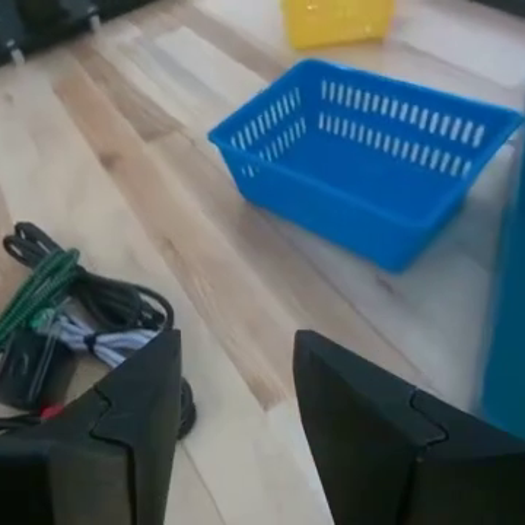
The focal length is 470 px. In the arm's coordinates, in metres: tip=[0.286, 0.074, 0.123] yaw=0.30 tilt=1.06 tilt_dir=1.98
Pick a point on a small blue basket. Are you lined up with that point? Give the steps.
Small blue basket: pixel (356, 148)
Spot straight below the gripper: (274, 501)
Offset right in the image ≈ 0.087 m
Offset up in the image ≈ 0.243 m
Image right, in the arm's axes = (cos(yaw), sin(yaw)) = (cos(0.30), sin(0.30)) = (0.955, 0.296)
Image up, in the arm's axes = (-sin(yaw), cos(yaw)) = (-0.296, 0.955)
Move = offset right · image right + offset up · image up = 0.087 · (0.955, 0.296) + 0.243 · (-0.296, 0.955) = (0.011, 0.258) m
New position = tip + move = (0.286, 0.074) + (0.011, 0.258) = (0.297, 0.332) m
Distance to move = √(0.011² + 0.258²) = 0.258 m
Lined up (within 0.02 m)? 0.258 ≥ 0.02, so no
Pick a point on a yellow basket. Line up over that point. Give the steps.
Yellow basket: pixel (327, 22)
Spot straight below the gripper: (274, 501)
Offset right in the image ≈ 0.093 m
Offset up in the image ≈ 0.410 m
Image right, in the arm's axes = (cos(yaw), sin(yaw)) = (cos(0.30), sin(0.30)) = (0.955, 0.296)
Image up, in the arm's axes = (-sin(yaw), cos(yaw)) = (-0.296, 0.955)
Move = offset right · image right + offset up · image up = 0.093 · (0.955, 0.296) + 0.410 · (-0.296, 0.955) = (-0.033, 0.419) m
New position = tip + move = (0.286, 0.074) + (-0.033, 0.419) = (0.253, 0.493) m
Distance to move = √((-0.033)² + 0.419²) = 0.420 m
Lined up before moving (within 0.02 m)? 0.420 ≥ 0.02, so no
